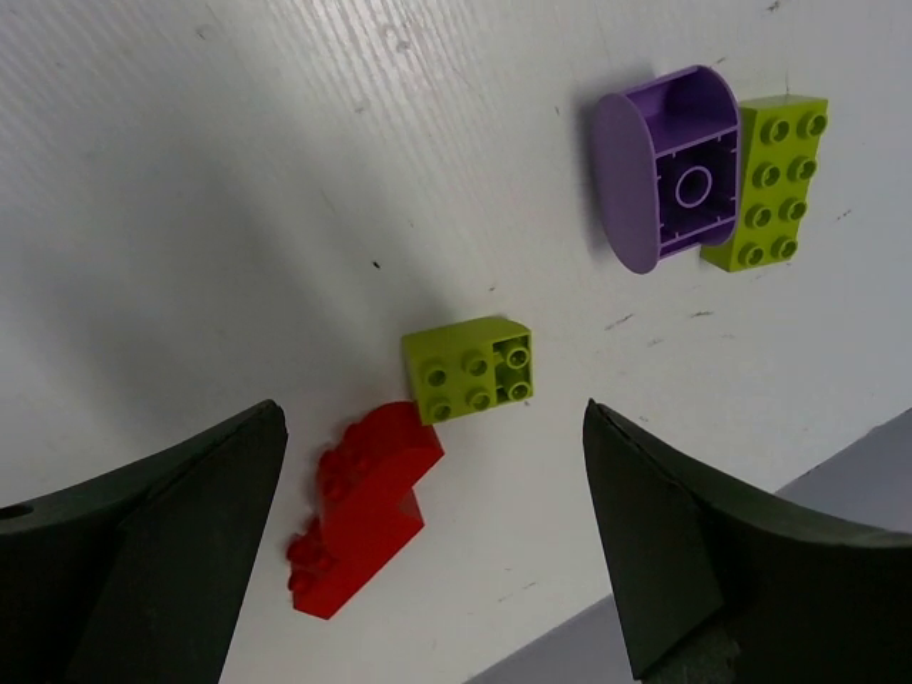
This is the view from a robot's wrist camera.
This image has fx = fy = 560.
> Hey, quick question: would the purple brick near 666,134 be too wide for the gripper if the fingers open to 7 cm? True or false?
false
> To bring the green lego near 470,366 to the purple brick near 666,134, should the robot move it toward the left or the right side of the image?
right
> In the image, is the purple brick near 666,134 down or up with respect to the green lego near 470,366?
up
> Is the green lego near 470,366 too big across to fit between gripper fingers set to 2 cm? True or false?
true
